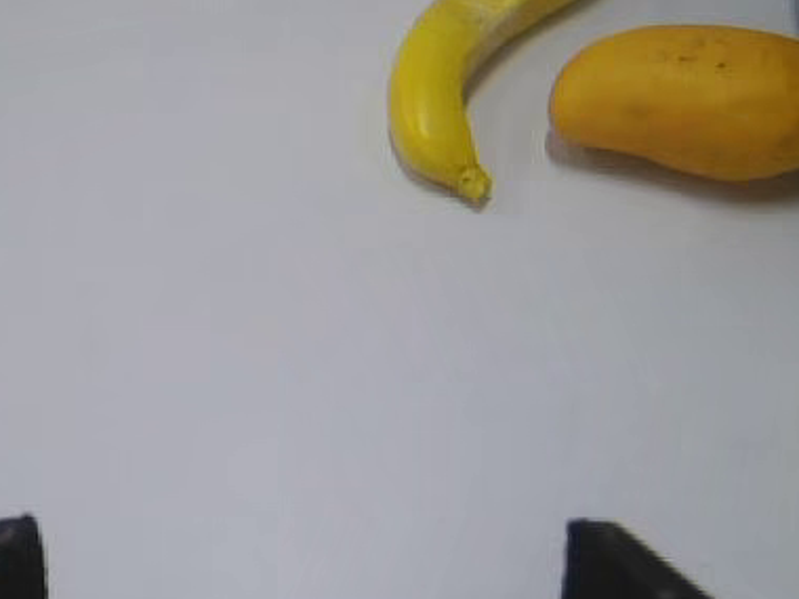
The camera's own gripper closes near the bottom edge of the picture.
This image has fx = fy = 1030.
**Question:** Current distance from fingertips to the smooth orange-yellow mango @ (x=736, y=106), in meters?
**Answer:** Distance is 0.335 meters.

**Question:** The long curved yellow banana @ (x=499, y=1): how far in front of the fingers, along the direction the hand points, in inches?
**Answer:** Approximately 15.5 inches.

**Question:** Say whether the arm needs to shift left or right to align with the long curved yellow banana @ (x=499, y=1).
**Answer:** That's right.

